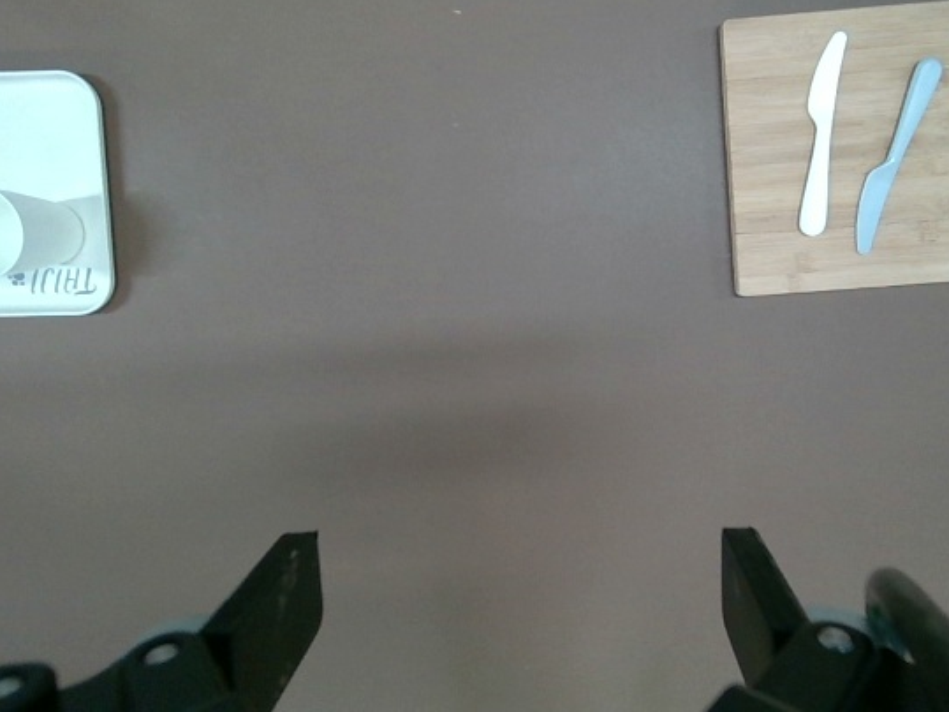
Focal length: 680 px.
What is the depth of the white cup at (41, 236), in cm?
58.9
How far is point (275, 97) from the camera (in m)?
0.611
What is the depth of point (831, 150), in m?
0.591
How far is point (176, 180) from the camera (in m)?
0.620
